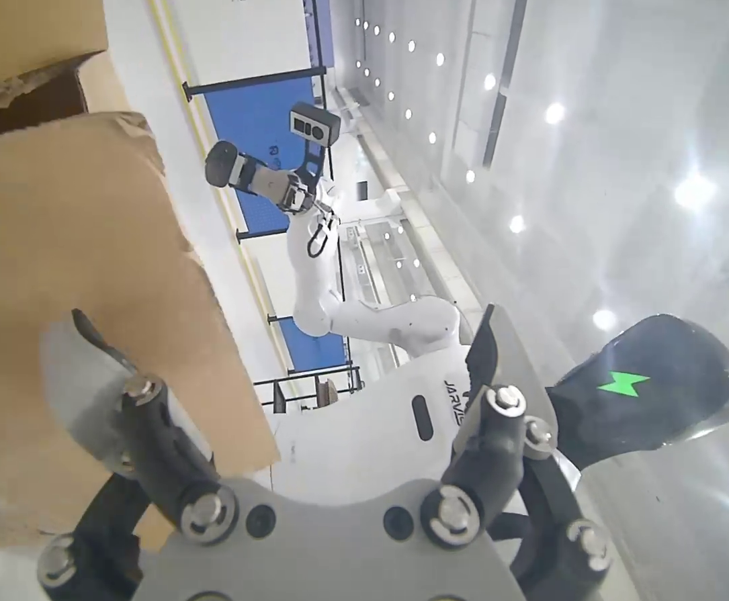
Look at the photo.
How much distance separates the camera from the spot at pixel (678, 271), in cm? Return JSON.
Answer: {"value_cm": 348.2}
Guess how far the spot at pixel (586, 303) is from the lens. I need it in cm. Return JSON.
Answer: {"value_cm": 453.0}
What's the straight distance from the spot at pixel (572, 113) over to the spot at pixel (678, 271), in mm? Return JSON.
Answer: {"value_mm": 2176}
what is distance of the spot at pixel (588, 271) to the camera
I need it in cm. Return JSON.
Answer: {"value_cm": 439.0}
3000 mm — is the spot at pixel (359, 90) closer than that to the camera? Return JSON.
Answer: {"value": false}
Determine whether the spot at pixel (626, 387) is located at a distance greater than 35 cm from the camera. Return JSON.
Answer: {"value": true}
